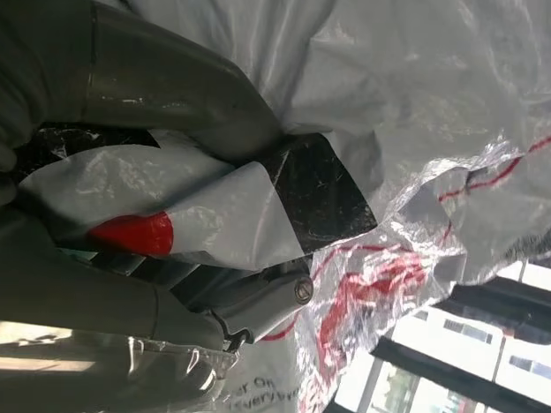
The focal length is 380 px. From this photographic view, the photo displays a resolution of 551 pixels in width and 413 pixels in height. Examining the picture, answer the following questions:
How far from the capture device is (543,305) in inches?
91.02

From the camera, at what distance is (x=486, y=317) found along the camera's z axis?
2.433 meters

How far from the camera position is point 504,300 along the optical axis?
2.421 meters

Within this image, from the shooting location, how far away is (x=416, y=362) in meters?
2.417

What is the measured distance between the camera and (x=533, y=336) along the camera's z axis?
226.7 cm

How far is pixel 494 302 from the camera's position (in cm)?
244.6
